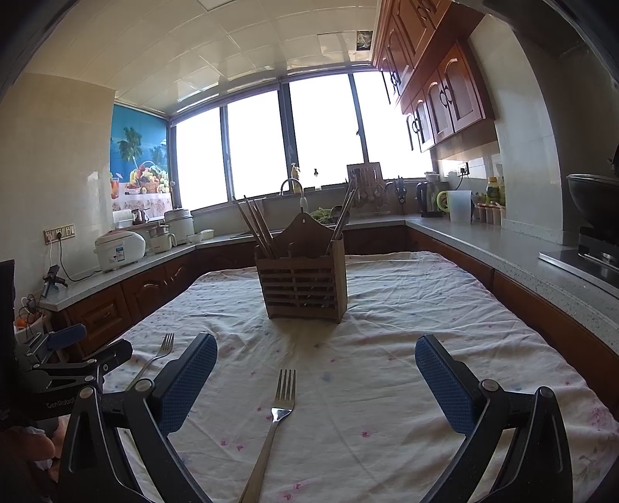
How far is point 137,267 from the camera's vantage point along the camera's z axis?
1.019 meters

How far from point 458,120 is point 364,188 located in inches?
35.72

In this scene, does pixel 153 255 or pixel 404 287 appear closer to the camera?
pixel 404 287

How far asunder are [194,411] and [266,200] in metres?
1.922

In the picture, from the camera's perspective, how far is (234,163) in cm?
212.4

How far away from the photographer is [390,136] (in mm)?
1861

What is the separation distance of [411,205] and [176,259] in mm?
1708

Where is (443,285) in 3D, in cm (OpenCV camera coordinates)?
(27.6, 4.3, 45.7)

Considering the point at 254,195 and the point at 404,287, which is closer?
the point at 404,287

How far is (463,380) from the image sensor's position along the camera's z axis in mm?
64

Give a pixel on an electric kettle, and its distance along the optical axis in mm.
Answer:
[427,199], 1327 mm

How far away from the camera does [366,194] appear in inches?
65.94

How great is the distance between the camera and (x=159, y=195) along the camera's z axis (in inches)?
77.28

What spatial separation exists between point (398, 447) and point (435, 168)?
2.241 metres

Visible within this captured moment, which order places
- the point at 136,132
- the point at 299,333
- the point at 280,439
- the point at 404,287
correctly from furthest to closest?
1. the point at 136,132
2. the point at 404,287
3. the point at 299,333
4. the point at 280,439

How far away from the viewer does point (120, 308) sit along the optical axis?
86.5cm

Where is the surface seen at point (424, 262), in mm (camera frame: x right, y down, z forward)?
(306, -7, 613)

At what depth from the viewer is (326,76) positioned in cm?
177.5
